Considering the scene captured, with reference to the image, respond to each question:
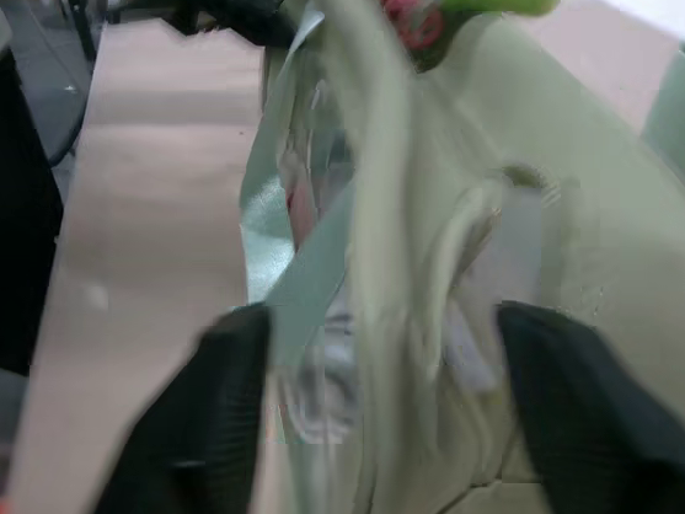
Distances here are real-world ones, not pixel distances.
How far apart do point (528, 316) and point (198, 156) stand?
333 mm

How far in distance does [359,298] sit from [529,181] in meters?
0.06

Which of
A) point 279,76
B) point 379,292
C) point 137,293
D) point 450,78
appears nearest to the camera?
point 379,292

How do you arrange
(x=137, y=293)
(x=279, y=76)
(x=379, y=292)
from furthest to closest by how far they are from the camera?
(x=137, y=293), (x=279, y=76), (x=379, y=292)

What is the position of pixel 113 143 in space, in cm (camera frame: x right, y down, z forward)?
(-18.3, -9.1, 38.6)

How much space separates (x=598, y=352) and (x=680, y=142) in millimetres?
345

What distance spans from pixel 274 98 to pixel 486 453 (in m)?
0.17

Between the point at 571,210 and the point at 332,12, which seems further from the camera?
the point at 332,12

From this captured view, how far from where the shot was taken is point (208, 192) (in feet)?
1.12

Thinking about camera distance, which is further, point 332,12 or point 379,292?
point 332,12

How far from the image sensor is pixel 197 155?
376mm

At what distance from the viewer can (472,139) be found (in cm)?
14.1

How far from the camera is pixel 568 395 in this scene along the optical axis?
0.07 metres

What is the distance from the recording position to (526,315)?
88 mm

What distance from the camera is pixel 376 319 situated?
0.293 ft

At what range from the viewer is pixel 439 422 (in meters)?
0.10

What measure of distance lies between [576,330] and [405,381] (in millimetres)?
31

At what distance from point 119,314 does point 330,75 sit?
0.17 meters

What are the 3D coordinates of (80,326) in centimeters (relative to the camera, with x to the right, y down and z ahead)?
(-13.7, 3.6, 25.1)

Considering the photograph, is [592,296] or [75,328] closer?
[592,296]

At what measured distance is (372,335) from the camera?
8.8 centimetres

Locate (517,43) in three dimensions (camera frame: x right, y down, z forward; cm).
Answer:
(5.5, -6.7, 15.4)

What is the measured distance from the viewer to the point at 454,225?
0.11 metres
